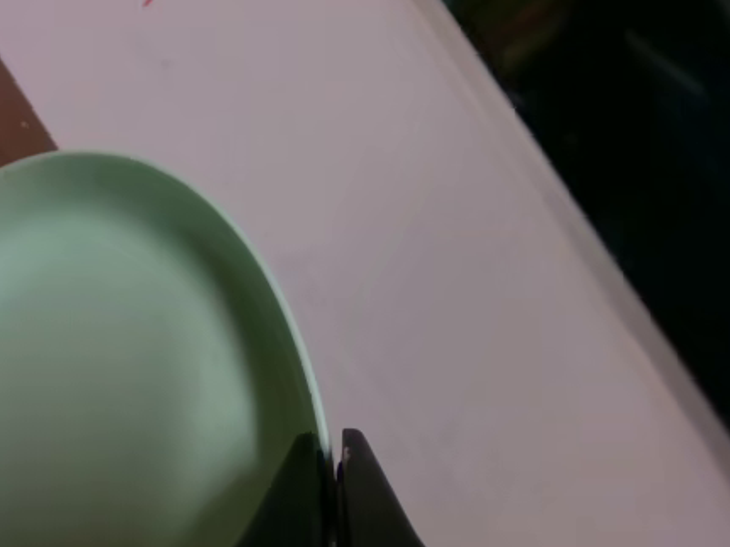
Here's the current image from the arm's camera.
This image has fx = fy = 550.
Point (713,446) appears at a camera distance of 48.2 cm.
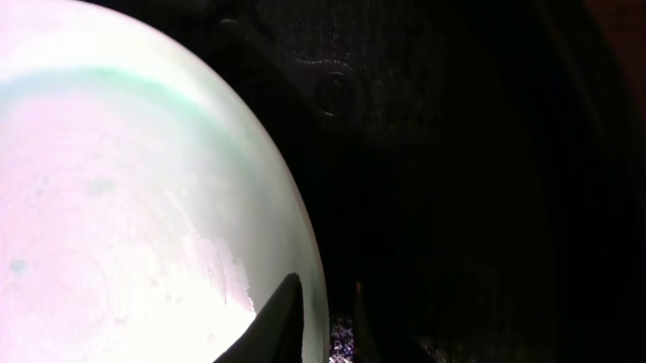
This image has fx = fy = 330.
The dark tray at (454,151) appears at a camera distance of 9.7 cm.
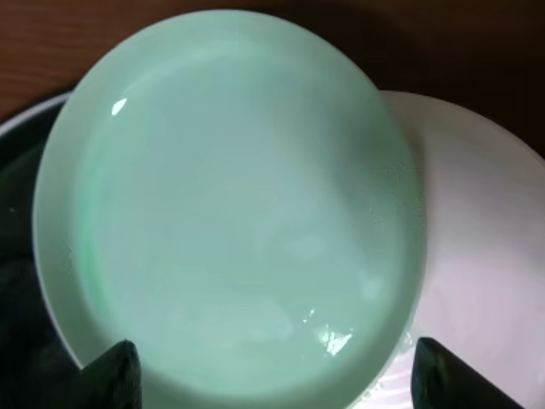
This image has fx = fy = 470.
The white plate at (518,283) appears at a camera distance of 19.4 cm.
